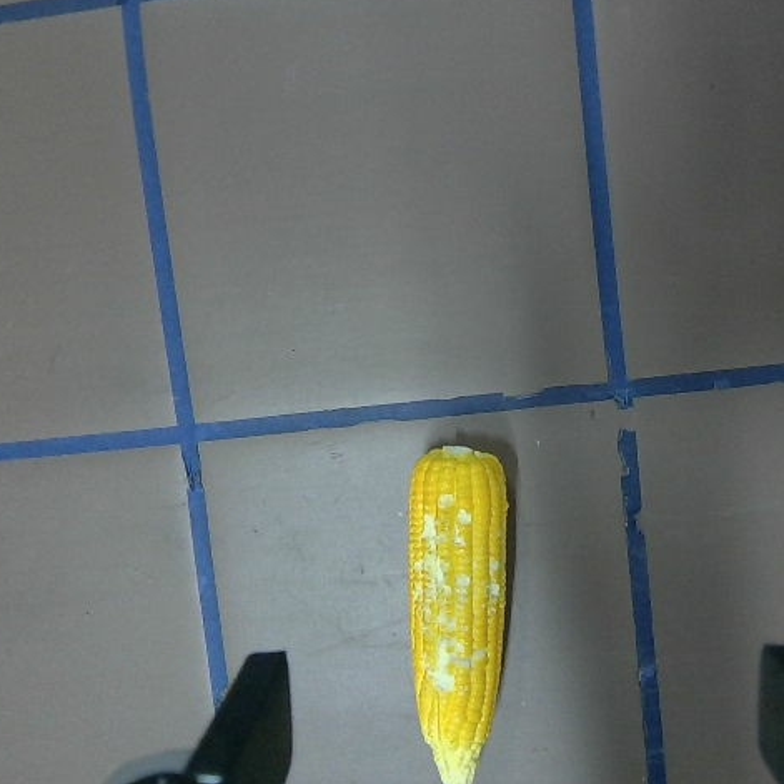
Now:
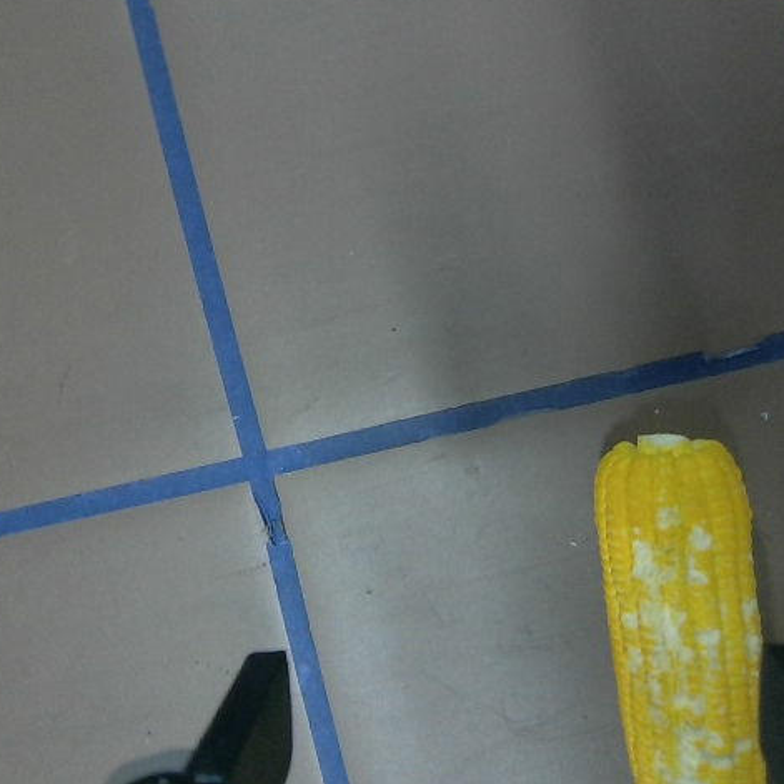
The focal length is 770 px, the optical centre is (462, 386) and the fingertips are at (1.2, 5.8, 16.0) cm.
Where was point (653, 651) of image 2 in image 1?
[428, 587]
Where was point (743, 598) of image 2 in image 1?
[490, 559]
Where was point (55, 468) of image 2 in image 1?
[41, 417]
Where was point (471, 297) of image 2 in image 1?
[350, 335]
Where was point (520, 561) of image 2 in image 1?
[362, 522]
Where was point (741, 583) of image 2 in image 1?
[490, 549]
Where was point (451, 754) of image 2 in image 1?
[299, 650]
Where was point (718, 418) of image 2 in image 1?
[507, 440]
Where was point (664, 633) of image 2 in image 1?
[436, 576]
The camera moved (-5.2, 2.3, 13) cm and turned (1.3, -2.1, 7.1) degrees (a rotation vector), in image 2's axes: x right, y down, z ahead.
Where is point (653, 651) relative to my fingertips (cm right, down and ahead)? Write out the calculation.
Same point in image 1: (428, 587)
Lens distortion: small
Without the rotation = (428, 587) rotated by (-1.3, 2.1, -7.1) degrees = (482, 607)
Disparity in x = 482 - 653 = -171 px
Pixels from centre = 482 - 462 = 20 px
Depth = (focal length · move right - pixels from centre · move ahead) / disparity = (770 · (-5.2) - 20 · 13) / (-171) = (-4004 - 260) / (-171) = -4264 / (-171) = 24.9 cm
Right of the camera = (x - centre x) · depth / focal length = (653 - 462) · 24.9 / 770 = 6.2 cm
Down from the camera = (y - centre y) · depth / focal length = (651 - 386) · 24.9 / 770 = 8.6 cm
Offset = (right, down, depth) - fingertips = (6.2, 8.6, 24.9) - (1.2, 5.8, 16.0) = (5.0, 2.8, 8.9) cm
Would closing now pinch that exact spot? no
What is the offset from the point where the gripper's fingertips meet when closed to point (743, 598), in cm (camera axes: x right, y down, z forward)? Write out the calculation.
Same point in image 1: (490, 559)
Lens distortion: small
Without the rotation = (490, 559) rotated by (-1.3, 2.1, -7.1) degrees = (541, 571)
Disparity in x = 541 - 743 = -202 px
Pixels from centre = 541 - 462 = 79 px
Depth = (focal length · move right - pixels from centre · move ahead) / disparity = (770 · (-5.2) - 79 · 13) / (-202) = (-4004 - 1027) / (-202) = -5031 / (-202) = 24.9 cm
Right of the camera = (x - centre x) · depth / focal length = (743 - 462) · 24.9 / 770 = 9.1 cm
Down from the camera = (y - centre y) · depth / focal length = (598 - 386) · 24.9 / 770 = 6.9 cm
Offset = (right, down, depth) - fingertips = (9.1, 6.9, 24.9) - (1.2, 5.8, 16.0) = (7.9, 1.1, 8.9) cm
Would closing now pinch that exact spot? no
